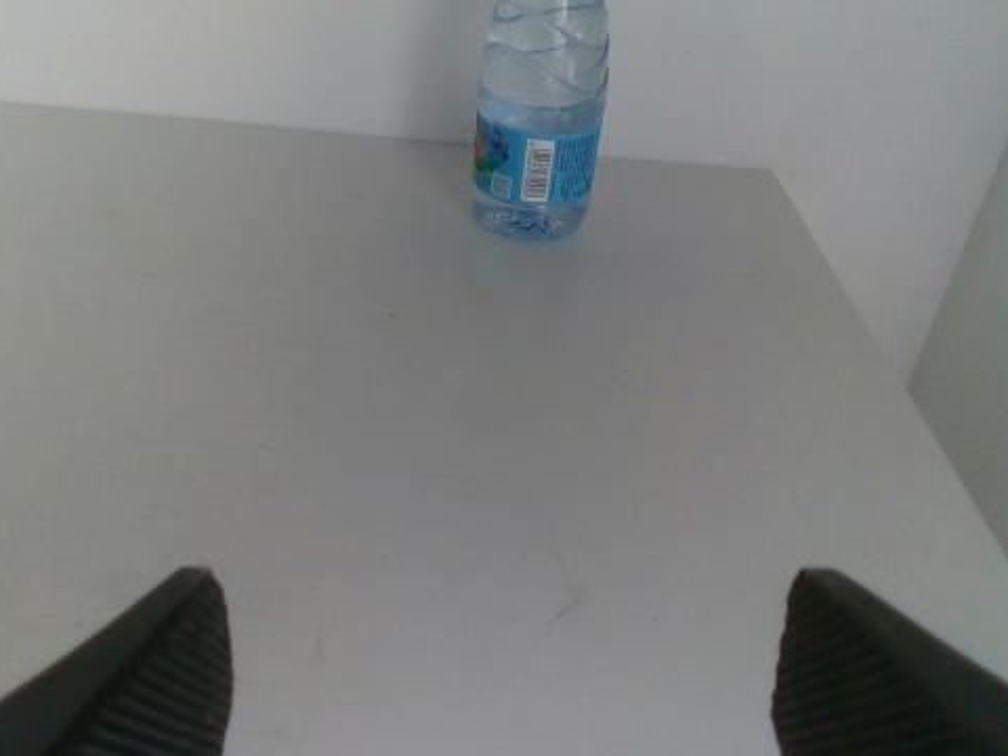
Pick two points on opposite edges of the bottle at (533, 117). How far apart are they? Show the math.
Physical span ≈ 6.2 cm
Endpoints: (479, 113), (598, 123)
Apparent span = √((598 - 479)² + (123 - 113)²) = 119 px
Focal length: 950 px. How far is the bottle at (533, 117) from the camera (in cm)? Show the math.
Distance from the camera = focal length × physical span / apparent span = 950 × 6.2 / 119 = 49.5 cm
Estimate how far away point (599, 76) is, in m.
0.486
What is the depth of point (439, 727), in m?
0.275
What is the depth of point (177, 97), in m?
0.620
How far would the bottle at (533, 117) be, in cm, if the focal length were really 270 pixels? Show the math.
Distance from the camera = focal length × physical span / apparent span = 270 × 6.2 / 119 = 14.1 cm
